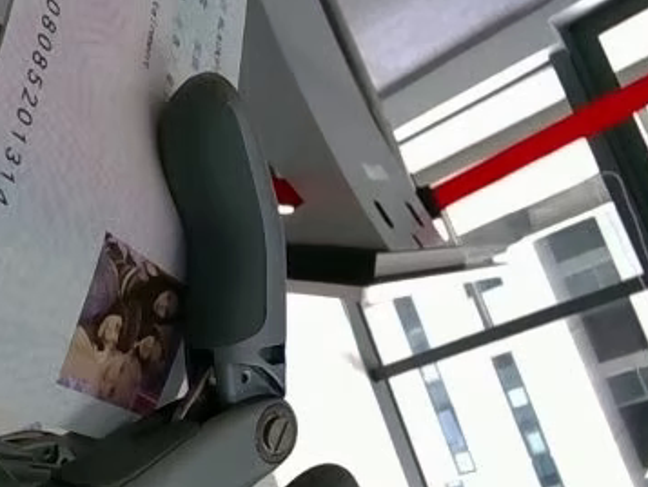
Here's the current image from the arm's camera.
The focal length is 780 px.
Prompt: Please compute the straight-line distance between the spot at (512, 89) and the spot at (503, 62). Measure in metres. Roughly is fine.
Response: 0.2 m

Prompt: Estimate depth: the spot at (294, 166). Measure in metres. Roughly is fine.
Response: 1.2 m

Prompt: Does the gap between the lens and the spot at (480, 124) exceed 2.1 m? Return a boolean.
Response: true

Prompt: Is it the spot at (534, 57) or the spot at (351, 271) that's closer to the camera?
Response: the spot at (351, 271)

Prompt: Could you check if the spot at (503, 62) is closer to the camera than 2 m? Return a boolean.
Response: false

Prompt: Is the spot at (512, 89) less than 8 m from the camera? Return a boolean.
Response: true

